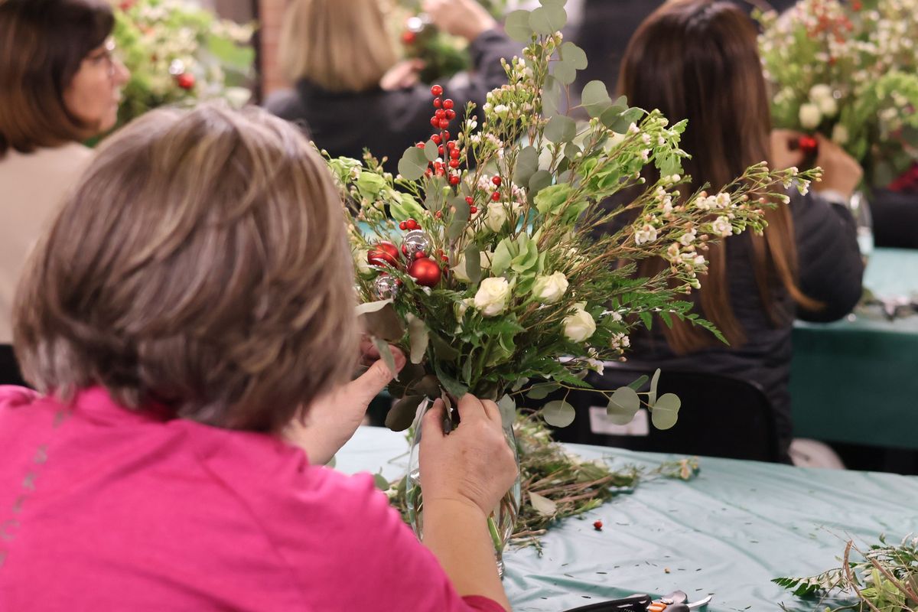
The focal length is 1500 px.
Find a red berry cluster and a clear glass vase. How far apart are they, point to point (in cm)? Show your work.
Red berry cluster: at (444, 139), depth: about 144.3 cm
Clear glass vase: at (496, 515), depth: about 151.5 cm
Difference across the image: about 37.6 cm
Depth difference = 151.5 - 144.3 = 7.2 cm
Distance = sqrt(difference across the image^2 + depth difference^2) = sqrt(37.6^2 + 7.2^2) = 38.3 cm
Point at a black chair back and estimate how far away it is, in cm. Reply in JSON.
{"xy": [697, 424], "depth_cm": 203.8}
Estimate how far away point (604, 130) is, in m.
1.431
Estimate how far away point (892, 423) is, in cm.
264.9
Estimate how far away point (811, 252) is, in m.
2.242
